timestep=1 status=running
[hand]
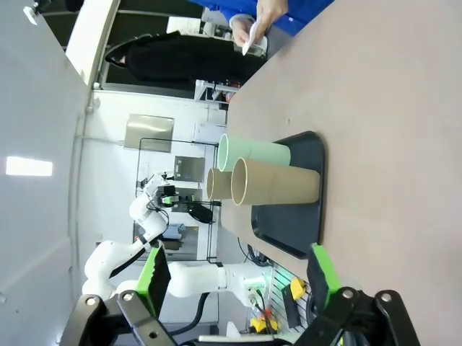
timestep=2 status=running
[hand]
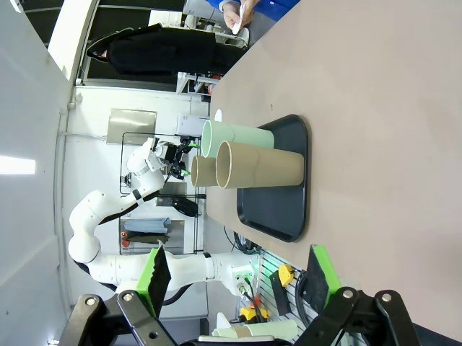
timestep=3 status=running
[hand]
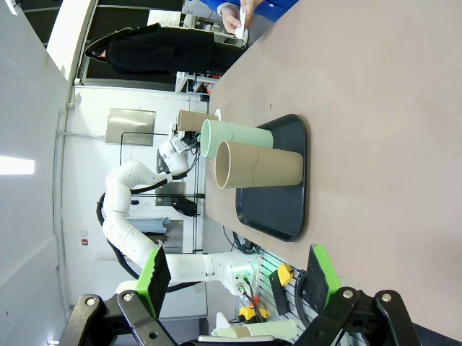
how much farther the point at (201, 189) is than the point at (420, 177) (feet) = 13.4
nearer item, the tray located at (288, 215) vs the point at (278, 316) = tray located at (288, 215)
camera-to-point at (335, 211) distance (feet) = 1.3
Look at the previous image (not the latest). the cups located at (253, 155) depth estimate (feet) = 1.4
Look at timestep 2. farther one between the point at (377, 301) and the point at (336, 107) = point at (336, 107)
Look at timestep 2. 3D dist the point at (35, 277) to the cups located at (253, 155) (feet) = 11.4
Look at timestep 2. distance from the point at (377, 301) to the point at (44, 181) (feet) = 13.0
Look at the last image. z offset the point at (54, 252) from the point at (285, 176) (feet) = 9.1
